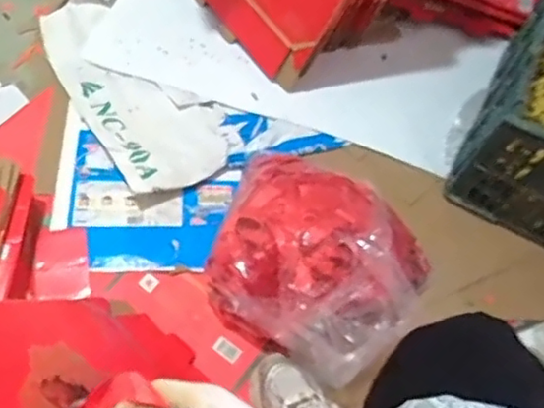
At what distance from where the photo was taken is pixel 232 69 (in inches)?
49.24

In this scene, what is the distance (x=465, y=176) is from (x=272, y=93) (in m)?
0.381

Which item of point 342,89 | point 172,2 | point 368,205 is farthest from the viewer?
point 172,2

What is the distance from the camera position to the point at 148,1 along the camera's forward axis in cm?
132.3

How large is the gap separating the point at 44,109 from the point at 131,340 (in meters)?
0.513

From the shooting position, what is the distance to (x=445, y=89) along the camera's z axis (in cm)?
128.2

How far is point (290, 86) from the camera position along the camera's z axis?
1198mm

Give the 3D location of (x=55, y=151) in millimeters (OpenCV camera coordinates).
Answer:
(-383, -92, 1093)

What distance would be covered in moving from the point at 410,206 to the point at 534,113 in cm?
25.7

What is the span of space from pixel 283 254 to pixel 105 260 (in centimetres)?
31.4

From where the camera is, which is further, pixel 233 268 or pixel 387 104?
pixel 387 104

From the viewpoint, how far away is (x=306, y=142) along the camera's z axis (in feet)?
3.803

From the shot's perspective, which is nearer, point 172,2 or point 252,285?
point 252,285

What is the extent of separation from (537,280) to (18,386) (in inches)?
34.83

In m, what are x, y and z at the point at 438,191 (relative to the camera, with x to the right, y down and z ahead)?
(0.302, -0.023, 1.170)

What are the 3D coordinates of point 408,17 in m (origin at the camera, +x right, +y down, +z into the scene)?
(0.285, -0.391, 1.338)

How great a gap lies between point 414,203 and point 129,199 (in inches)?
20.03

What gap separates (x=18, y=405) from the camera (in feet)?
2.038

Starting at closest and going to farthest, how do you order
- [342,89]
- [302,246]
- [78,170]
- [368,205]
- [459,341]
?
[459,341] → [302,246] → [368,205] → [78,170] → [342,89]

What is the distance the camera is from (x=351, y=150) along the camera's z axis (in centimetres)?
116.8

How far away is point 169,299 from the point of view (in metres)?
0.976

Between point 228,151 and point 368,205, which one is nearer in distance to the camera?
point 368,205

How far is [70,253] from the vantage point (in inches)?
39.03
